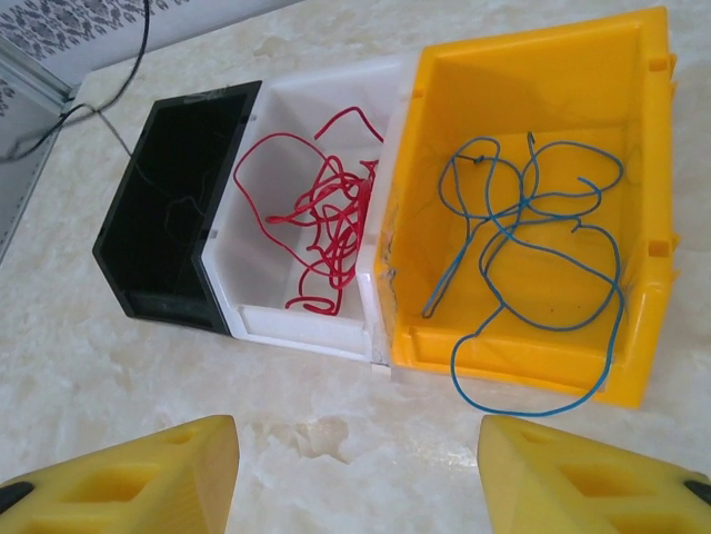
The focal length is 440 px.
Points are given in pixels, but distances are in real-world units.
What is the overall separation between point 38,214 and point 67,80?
0.864ft

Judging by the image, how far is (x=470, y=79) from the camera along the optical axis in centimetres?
25.6

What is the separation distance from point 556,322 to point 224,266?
0.201 meters

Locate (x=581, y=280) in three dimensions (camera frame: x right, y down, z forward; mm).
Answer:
(127, 5, 244)

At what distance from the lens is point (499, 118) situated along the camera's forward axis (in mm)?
281

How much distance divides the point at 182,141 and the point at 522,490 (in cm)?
39.4

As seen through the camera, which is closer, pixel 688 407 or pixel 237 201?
pixel 688 407

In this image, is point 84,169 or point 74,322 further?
point 84,169

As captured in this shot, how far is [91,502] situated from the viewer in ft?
0.198

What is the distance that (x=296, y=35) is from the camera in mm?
450

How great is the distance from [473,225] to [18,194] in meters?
0.716

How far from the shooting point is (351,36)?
1.348 ft

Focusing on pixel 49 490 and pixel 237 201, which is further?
pixel 237 201

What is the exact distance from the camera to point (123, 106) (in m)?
0.561

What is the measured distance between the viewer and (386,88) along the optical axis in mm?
279

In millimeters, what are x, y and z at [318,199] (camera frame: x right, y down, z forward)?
(-25, -48, 295)

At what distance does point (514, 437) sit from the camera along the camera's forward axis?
0.254 feet
